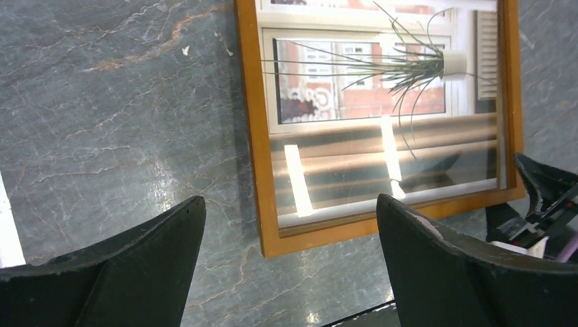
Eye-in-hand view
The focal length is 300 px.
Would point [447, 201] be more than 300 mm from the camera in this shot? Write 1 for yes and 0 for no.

1

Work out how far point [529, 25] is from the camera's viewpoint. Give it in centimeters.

Its depth is about 49.2 cm.

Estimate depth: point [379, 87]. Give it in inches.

Roughly 15.7 in.

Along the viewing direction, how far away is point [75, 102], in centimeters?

Roughly 29.0 cm from the viewpoint.

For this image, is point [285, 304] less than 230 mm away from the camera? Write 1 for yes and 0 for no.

0

